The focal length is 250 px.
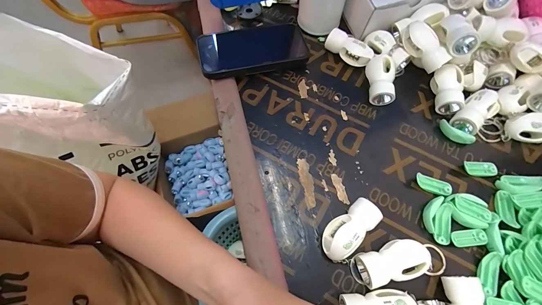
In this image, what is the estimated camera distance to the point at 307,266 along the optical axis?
259 mm

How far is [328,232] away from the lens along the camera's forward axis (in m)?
0.254

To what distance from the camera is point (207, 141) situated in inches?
38.64

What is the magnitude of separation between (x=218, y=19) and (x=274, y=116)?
0.657 feet

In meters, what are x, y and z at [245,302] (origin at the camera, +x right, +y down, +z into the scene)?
(-0.019, 0.111, 0.187)

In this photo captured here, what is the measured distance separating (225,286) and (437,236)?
0.218 m

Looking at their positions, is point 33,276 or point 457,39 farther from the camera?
point 457,39

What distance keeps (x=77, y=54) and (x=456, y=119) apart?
0.670 m

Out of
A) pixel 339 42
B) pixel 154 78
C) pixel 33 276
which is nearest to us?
pixel 33 276

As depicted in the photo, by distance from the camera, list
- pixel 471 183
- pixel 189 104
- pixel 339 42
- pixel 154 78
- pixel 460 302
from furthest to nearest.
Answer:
pixel 154 78
pixel 189 104
pixel 339 42
pixel 471 183
pixel 460 302

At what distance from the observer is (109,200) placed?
0.294 metres

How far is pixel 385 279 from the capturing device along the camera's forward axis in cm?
23.5

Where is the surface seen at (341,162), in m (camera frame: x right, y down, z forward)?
(0.084, 0.012, 0.304)

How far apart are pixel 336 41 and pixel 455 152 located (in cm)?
20.7

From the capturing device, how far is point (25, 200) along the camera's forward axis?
0.667 feet

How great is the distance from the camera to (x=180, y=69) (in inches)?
50.10

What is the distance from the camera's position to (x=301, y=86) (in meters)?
0.346

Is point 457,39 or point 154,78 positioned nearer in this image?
point 457,39

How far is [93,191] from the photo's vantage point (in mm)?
277

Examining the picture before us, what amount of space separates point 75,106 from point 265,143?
13.94 inches

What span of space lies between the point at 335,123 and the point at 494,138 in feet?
0.632

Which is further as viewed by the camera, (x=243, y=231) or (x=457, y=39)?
(x=457, y=39)

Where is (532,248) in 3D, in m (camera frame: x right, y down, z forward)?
(0.248, 0.091, 0.240)
